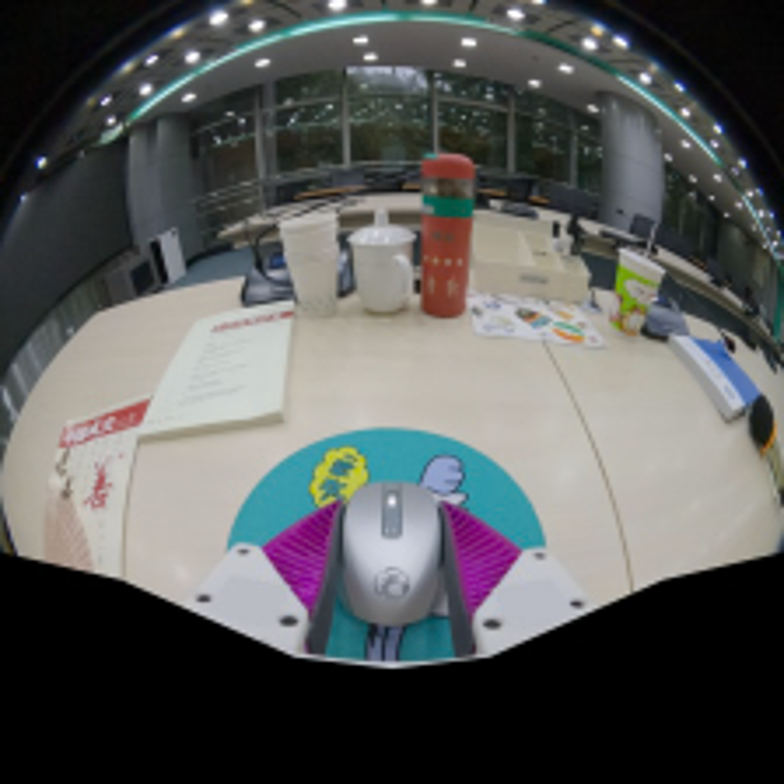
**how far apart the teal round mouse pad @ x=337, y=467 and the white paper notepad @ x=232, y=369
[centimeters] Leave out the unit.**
18.8

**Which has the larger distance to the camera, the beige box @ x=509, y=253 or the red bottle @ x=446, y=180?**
beige box

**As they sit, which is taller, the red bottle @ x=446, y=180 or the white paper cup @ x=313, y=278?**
red bottle

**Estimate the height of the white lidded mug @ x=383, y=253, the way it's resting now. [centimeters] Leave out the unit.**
11.9

